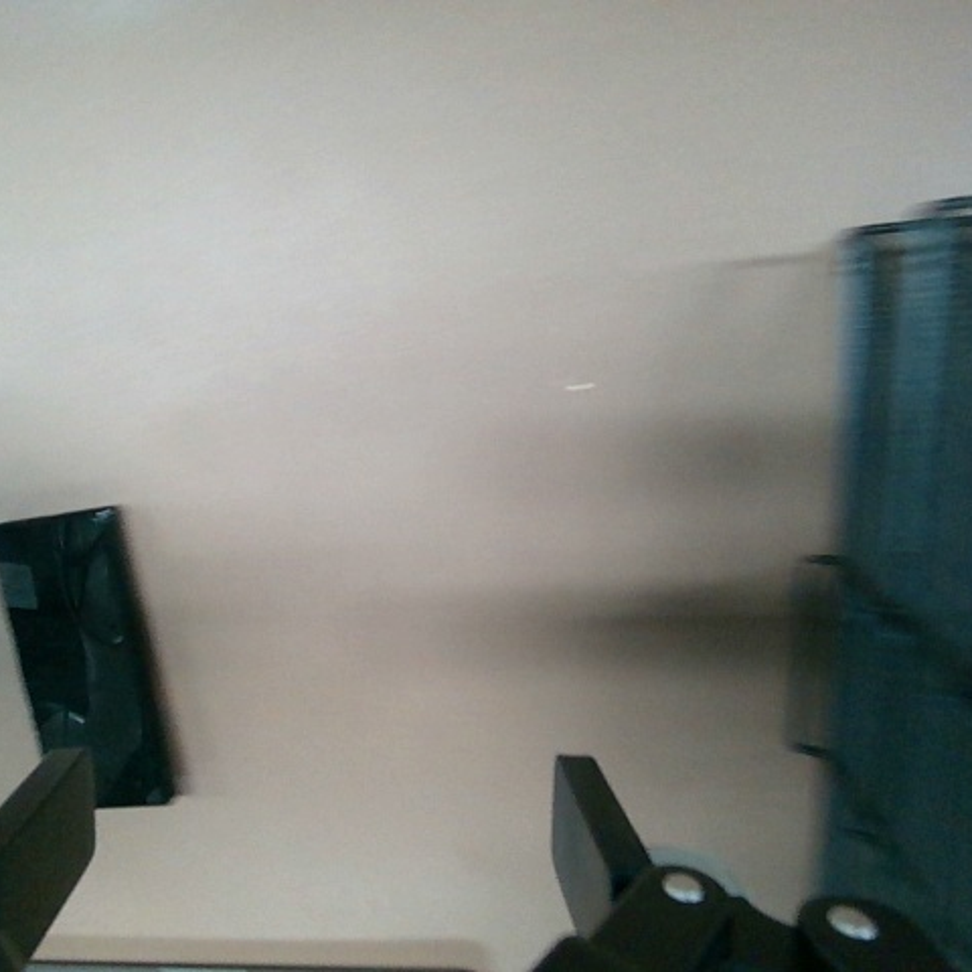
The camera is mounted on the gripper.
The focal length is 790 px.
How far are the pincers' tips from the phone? 27.7 centimetres
